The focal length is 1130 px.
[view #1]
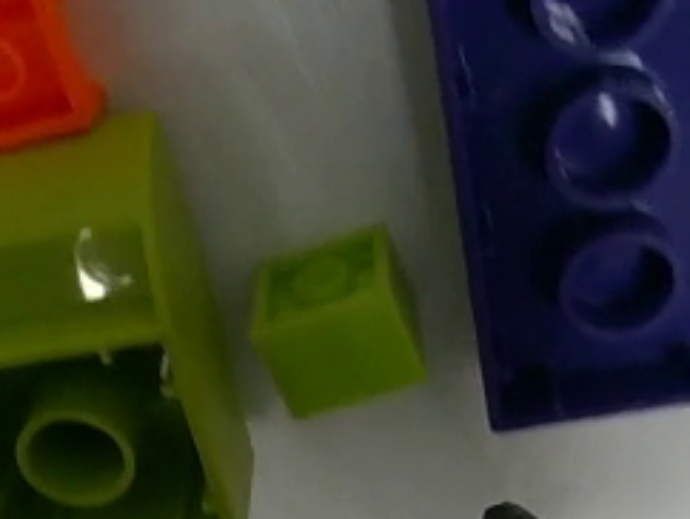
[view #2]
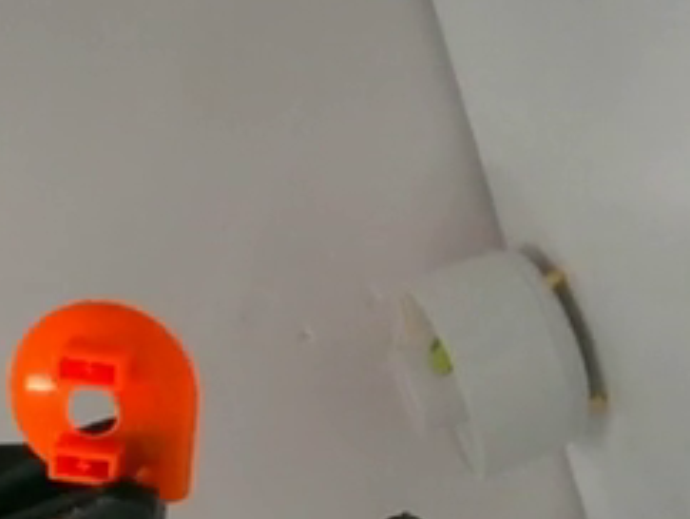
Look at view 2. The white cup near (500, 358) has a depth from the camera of 72.2 centimetres.
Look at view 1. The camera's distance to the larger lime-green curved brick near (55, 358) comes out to 12.3 centimetres.
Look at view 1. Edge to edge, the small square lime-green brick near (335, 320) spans 1.8 centimetres.
